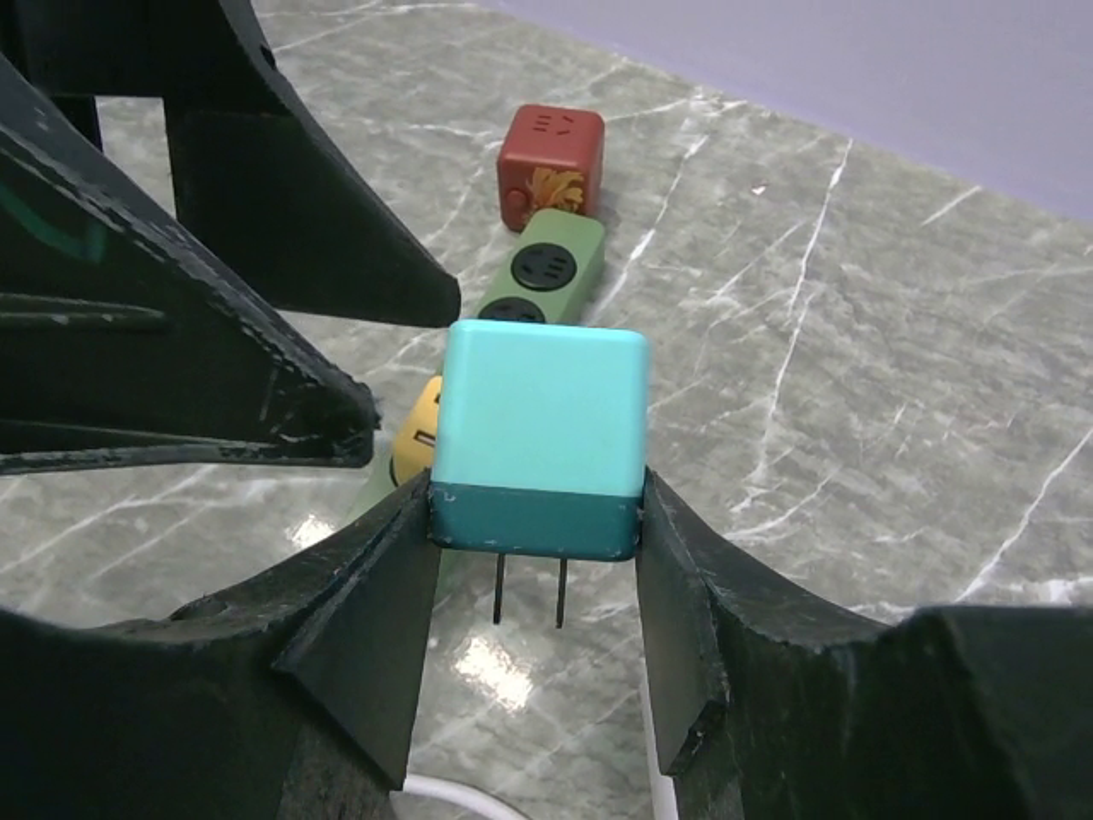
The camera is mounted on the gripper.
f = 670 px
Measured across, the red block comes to 6.2 cm.
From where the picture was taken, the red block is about 38.8 cm away.
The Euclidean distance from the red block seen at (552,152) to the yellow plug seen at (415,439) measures 21.1 cm.
